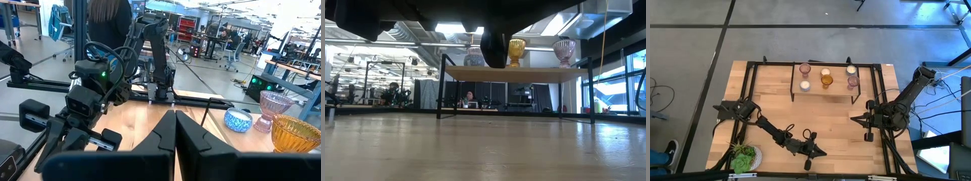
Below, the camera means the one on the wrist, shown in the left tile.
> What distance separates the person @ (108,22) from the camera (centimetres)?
126.3 cm
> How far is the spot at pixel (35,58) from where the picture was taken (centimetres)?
316.3 cm
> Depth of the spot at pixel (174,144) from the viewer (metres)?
0.065 m
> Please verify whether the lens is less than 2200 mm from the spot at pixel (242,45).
No
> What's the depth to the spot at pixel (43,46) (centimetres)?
400.7 cm
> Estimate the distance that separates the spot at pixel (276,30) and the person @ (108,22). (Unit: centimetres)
464.0 cm
